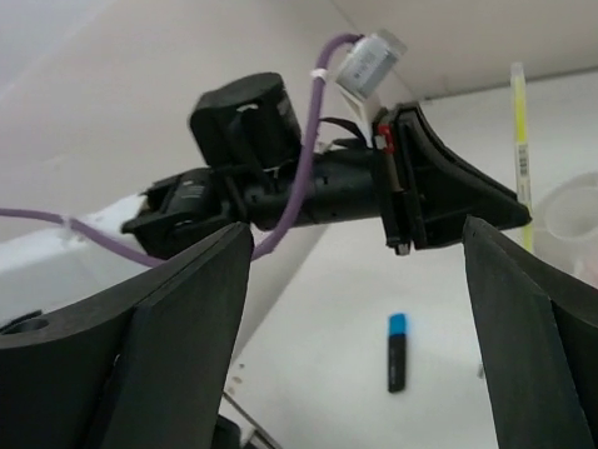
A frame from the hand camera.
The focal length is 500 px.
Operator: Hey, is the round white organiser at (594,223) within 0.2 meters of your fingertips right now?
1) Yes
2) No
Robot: 2
